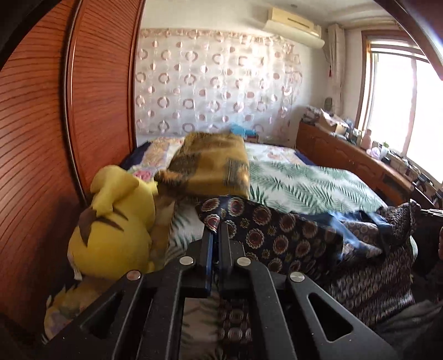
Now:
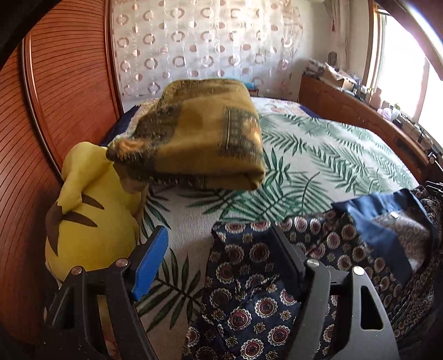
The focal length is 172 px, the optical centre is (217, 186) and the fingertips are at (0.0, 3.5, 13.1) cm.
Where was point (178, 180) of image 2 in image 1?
[198, 198]
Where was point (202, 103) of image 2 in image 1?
[213, 154]
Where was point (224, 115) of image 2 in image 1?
[227, 163]
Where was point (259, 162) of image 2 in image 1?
[245, 192]
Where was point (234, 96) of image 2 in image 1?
[234, 150]
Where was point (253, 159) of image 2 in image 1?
[241, 190]
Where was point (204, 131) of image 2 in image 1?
[215, 171]
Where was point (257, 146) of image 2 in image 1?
[245, 183]
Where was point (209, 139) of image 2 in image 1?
[217, 176]
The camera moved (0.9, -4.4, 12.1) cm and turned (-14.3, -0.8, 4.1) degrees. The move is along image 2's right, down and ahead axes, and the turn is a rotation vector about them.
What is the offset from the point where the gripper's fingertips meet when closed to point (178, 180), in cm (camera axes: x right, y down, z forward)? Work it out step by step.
Same point in image 1: (198, 198)
Lens distortion: small
Corrected for the turn = (198, 198) rotated by (14.3, 0.8, -4.1) degrees = (200, 156)
Parallax in y = 156 - 180 = -24 px
Pixels from centre = 156 - 186 = -30 px
Depth = (focal length * move down - pixels from centre * move ahead) / parallax = (172 * (-4.4) - (-30) * 12.1) / (-24) = (-756.8 - (-363)) / (-24) = -393.8 / (-24) = 16.4 cm
Right of the camera = (x - centre x) * depth / focal length = (178 - 217) * 16.4 / 172 = -3.7 cm
Down from the camera = (y - centre y) * depth / focal length = (180 - 186) * 16.4 / 172 = -0.6 cm
From the fingertips = (right, down, depth) - fingertips = (-3.7, -0.6, 16.4) - (0.0, 3.5, 13.1) = (-3.7, -4.1, 3.3) cm
Would the fingertips close on that exact spot? no
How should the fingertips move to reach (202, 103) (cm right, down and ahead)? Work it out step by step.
Same point in image 1: (213, 154)
Lens distortion: small
Corrected for the turn = (213, 154) rotated by (14.3, 0.8, -4.1) degrees = (211, 107)
Parallax in x = 211 - 202 = 9 px, too small to triangulate
Estimated depth ≈ 20.5 cm
Right of the camera ≈ -1.9 cm
Down from the camera ≈ -10.8 cm
From the fingertips = (right, down, depth) - fingertips = (-1.9, -10.8, 20.5) - (0.0, 3.5, 13.1) = (-1.9, -14.3, 7.4) cm
Would the fingertips close on that exact spot? no
